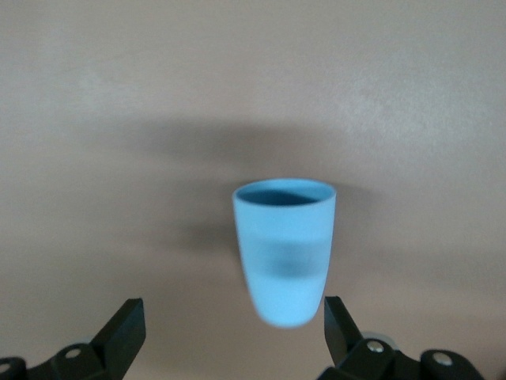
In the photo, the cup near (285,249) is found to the right of the gripper.
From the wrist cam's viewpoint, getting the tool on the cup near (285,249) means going up.
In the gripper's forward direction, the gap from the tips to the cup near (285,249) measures 0.050m.
